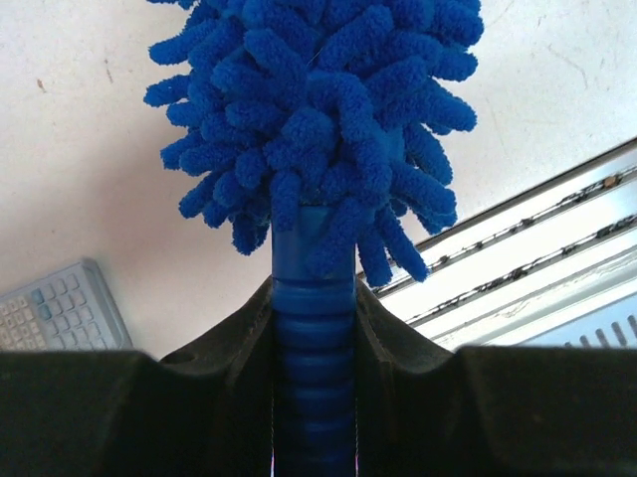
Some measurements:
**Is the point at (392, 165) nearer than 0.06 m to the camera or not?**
No

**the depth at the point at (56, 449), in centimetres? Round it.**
Approximately 3 cm

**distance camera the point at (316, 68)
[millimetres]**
Approximately 97 mm

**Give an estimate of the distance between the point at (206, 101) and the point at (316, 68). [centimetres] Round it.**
Approximately 3 cm

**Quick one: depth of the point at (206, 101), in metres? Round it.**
Approximately 0.10 m

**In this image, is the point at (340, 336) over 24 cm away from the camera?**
No

